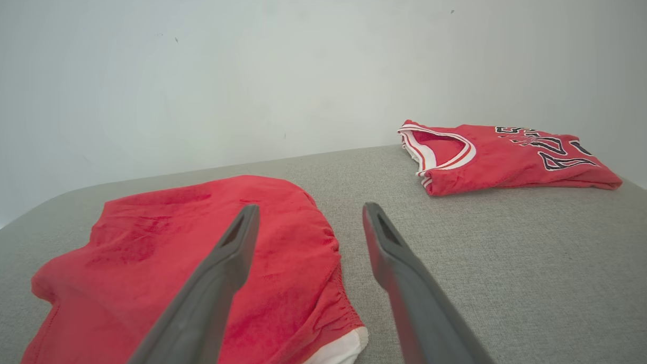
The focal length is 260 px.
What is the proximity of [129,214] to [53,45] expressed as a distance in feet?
2.241

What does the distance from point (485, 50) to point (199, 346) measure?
2.244 feet

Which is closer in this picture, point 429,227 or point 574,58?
point 429,227

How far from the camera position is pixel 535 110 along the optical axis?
1.929 ft

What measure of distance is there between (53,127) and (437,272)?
3.166ft

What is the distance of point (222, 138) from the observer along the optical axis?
0.655 meters

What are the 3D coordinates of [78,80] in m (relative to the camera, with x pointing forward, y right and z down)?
(0.615, -0.596, -0.248)

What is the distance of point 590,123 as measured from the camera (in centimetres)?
59.0

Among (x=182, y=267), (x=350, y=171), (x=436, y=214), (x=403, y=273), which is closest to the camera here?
(x=403, y=273)

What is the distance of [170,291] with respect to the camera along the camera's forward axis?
0.170 m

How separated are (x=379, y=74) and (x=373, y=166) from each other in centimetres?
28.1

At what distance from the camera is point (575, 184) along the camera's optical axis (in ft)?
0.936

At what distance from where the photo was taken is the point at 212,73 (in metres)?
0.594

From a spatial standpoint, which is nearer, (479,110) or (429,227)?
(429,227)

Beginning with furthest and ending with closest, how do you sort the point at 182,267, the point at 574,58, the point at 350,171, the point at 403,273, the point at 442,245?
the point at 574,58, the point at 350,171, the point at 442,245, the point at 182,267, the point at 403,273

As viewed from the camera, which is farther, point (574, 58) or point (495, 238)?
point (574, 58)

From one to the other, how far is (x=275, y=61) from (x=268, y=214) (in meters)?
0.463

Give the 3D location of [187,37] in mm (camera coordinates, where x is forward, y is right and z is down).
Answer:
(567, -292, -308)

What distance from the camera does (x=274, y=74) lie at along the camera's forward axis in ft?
1.932

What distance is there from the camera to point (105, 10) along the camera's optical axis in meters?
0.553

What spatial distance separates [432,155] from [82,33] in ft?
2.573

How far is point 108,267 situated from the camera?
0.188 meters

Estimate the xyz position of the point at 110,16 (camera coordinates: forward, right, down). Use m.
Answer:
(0.557, -0.459, -0.358)
